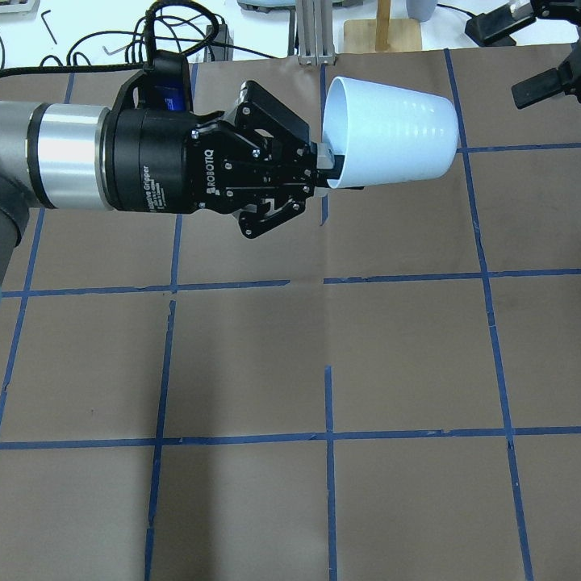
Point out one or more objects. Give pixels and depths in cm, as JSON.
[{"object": "aluminium frame post", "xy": [316, 30], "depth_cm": 99.4}, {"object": "blue cup on desk", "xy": [420, 10], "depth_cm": 117.9}, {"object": "wooden mug tree stand", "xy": [384, 33], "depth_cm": 114.6}, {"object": "black allen key", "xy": [45, 22], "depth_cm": 127.9}]
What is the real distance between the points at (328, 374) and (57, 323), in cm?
42.8
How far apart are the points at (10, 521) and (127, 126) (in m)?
0.638
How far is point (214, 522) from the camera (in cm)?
74.7
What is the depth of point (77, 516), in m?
0.760
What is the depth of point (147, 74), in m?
0.442
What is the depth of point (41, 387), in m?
0.835
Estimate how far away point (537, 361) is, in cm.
81.4
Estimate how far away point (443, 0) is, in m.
1.219
